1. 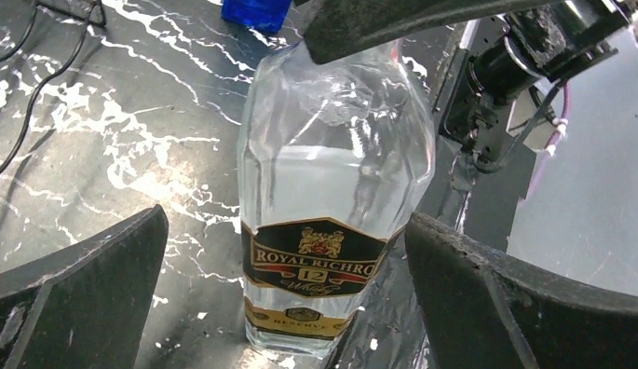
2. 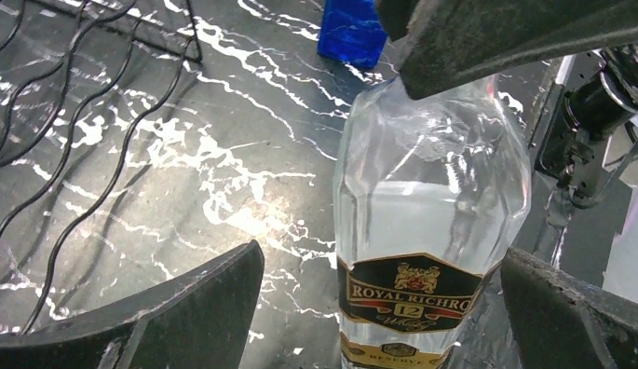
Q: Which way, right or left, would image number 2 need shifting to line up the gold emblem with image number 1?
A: Left
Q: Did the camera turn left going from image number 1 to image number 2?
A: Yes
